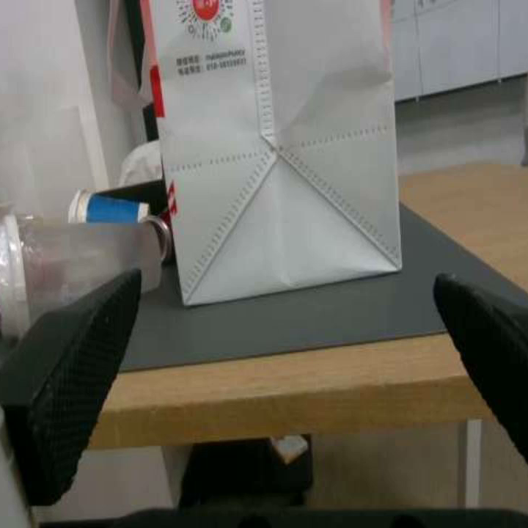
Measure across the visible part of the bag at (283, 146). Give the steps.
Physical span ≈ 18.9 cm
Edges: (162, 152), (395, 141)
Apparent span = √((395 - 162)² + (152 - 141)²) = 233 px
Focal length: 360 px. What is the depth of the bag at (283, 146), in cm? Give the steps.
Distance = focal length × physical span / apparent span = 360 × 18.9 / 233 = 29.2 cm
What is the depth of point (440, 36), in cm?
222.8
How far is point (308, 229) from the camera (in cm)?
30.0
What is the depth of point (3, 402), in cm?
6.6
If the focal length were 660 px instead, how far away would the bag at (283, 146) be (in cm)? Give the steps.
Distance = focal length × physical span / apparent span = 660 × 18.9 / 233 = 53.5 cm
